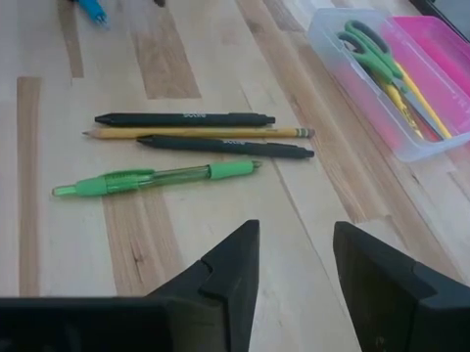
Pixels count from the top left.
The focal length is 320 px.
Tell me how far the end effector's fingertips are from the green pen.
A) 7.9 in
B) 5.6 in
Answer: B
